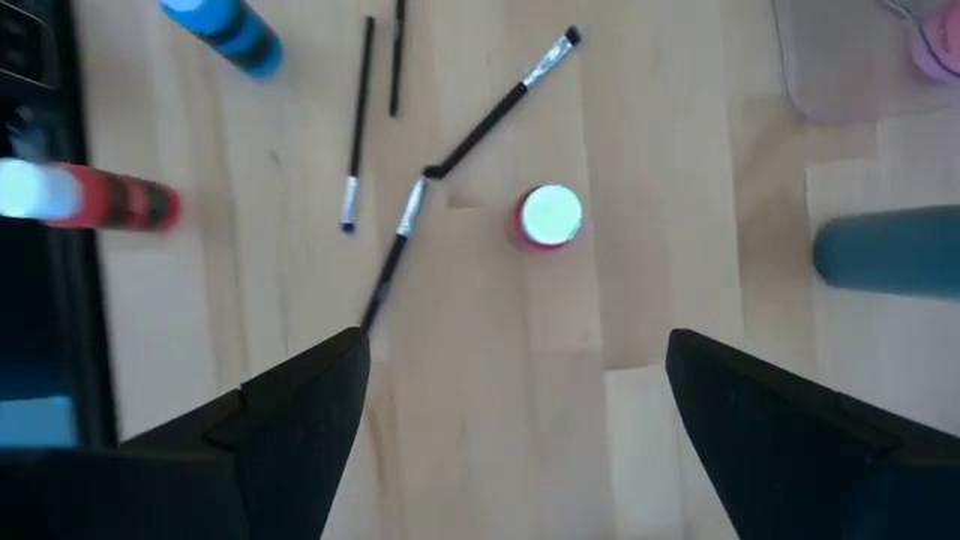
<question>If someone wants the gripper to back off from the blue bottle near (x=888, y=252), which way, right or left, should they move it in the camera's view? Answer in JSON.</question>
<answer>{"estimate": "left"}</answer>
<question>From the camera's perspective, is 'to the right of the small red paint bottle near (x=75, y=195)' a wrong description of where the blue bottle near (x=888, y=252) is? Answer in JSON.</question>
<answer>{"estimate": "no"}</answer>
